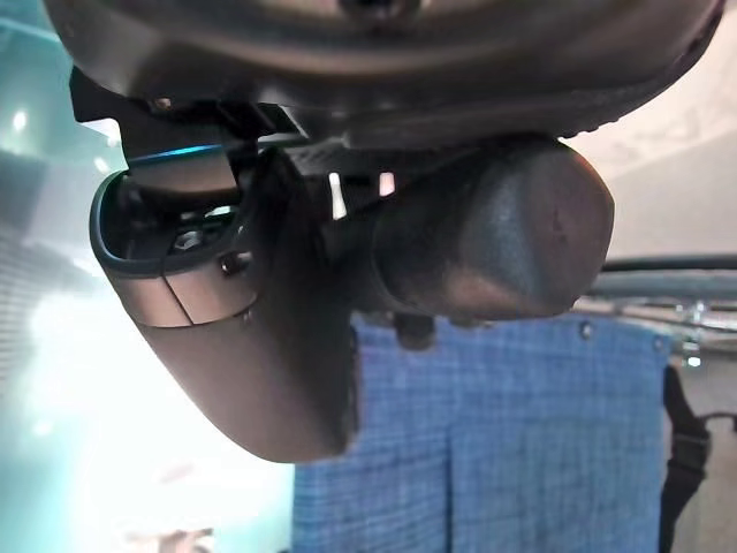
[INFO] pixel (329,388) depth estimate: 79 mm
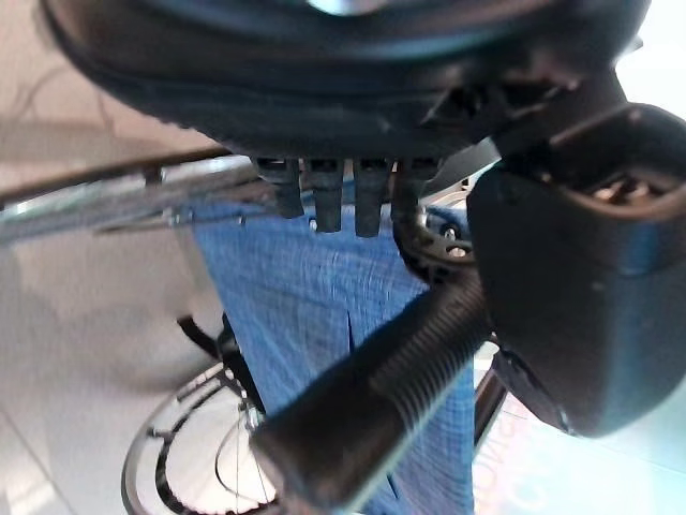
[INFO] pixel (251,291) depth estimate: 354 mm
